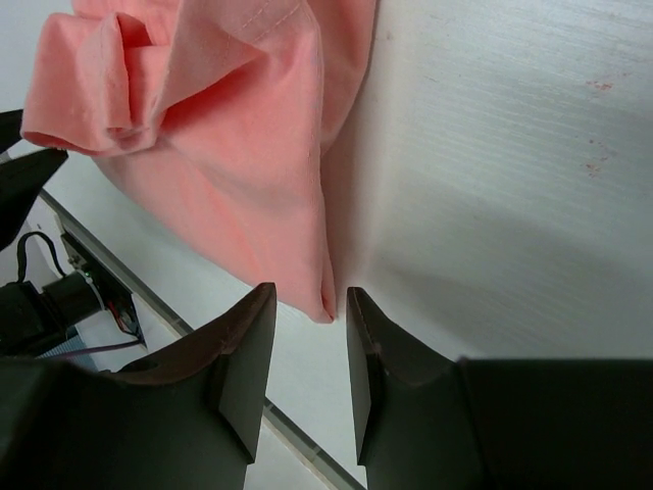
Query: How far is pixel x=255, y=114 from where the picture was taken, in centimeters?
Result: 15.7 cm.
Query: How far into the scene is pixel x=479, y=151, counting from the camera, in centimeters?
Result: 13.0 cm.
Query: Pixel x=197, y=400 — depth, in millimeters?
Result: 59 mm.
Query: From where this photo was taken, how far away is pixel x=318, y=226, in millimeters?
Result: 175 mm.
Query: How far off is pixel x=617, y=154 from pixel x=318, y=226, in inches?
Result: 4.2 in.
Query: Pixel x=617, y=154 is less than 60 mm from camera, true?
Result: No.
